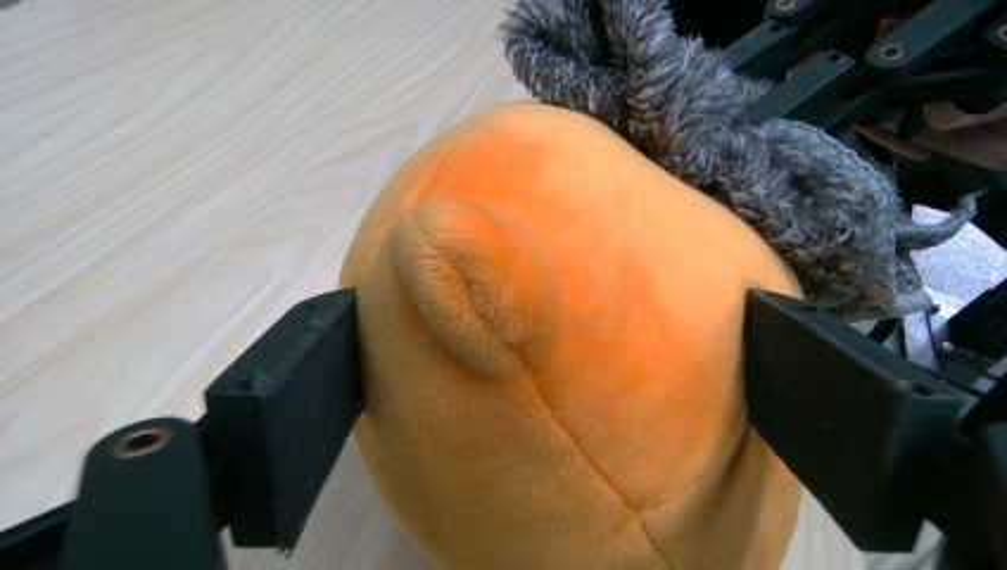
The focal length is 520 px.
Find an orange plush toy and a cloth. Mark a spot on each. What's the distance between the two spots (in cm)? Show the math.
Orange plush toy: pixel (549, 271), depth ≈ 7.6 cm
Cloth: pixel (602, 60), depth ≈ 12.2 cm
Gap across the image ≈ 5.4 cm
Depth gap = 12.2 − 7.6 = 4.6 cm
Total distance = √(gap across the image² + depth gap²) = √(5.4² + 4.6²) = 7.1 cm
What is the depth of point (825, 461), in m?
0.07
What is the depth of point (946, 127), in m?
0.15
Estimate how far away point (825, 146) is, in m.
0.11
